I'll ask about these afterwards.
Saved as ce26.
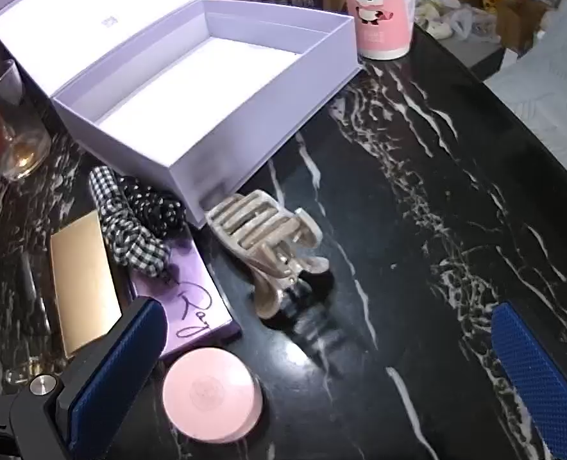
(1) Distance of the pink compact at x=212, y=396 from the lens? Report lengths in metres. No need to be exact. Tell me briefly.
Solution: 0.18 metres from the camera.
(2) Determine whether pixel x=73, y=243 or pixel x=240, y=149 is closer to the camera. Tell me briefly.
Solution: Pixel x=73, y=243.
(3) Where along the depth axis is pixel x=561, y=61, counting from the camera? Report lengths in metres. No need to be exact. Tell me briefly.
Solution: 0.59 metres or so.
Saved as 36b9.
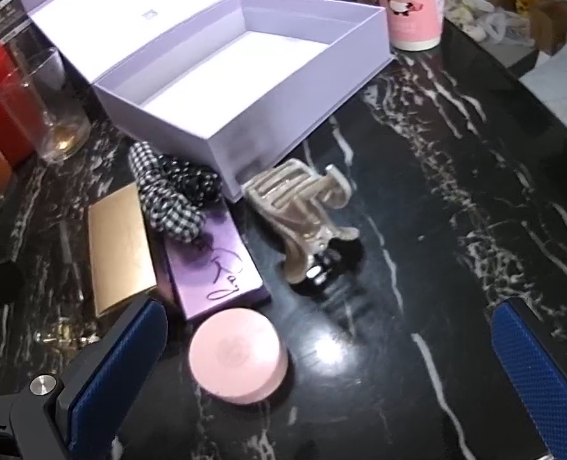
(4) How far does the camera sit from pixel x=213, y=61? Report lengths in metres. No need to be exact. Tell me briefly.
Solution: Approximately 0.44 metres.
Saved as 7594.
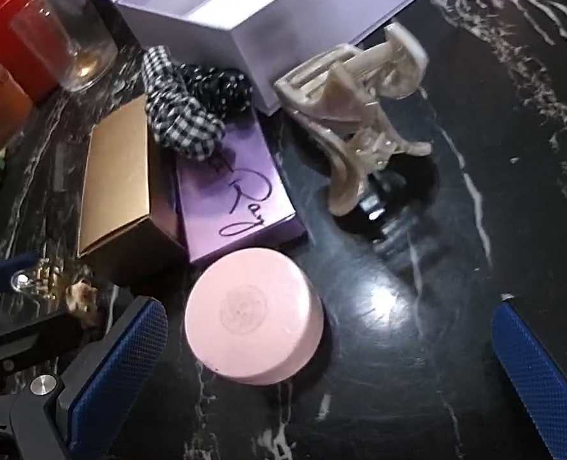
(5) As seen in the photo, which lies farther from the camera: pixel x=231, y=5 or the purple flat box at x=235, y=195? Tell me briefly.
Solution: Pixel x=231, y=5 is more distant.
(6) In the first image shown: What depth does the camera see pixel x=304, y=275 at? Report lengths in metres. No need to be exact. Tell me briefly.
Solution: Looks like 0.24 metres.
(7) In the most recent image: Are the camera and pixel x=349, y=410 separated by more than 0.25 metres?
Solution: no
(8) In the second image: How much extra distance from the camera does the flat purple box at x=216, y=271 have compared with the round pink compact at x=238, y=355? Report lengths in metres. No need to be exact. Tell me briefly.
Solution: Roughly 0.04 metres.
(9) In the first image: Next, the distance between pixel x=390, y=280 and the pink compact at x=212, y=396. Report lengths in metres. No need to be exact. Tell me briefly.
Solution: approx 0.12 metres
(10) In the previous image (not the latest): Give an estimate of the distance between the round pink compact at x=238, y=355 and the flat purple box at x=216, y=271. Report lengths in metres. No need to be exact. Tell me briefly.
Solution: Around 0.06 metres.
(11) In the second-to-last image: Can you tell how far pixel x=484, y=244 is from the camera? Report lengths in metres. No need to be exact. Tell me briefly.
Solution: Approximately 0.22 metres.
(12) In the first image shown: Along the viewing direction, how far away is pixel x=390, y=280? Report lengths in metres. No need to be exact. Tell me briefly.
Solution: Estimated at 0.23 metres.
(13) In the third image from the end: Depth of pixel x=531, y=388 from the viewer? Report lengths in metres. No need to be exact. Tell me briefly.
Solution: It's about 0.08 metres away.
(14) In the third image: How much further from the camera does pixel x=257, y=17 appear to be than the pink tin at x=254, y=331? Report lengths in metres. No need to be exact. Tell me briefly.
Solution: Something like 0.05 metres.
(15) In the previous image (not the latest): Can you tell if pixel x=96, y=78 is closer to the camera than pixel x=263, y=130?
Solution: no
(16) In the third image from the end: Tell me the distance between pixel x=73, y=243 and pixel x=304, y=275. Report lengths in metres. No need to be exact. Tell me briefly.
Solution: They're about 0.16 metres apart.
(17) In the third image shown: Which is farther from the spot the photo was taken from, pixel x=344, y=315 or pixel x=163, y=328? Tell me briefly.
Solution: Pixel x=344, y=315, by depth.
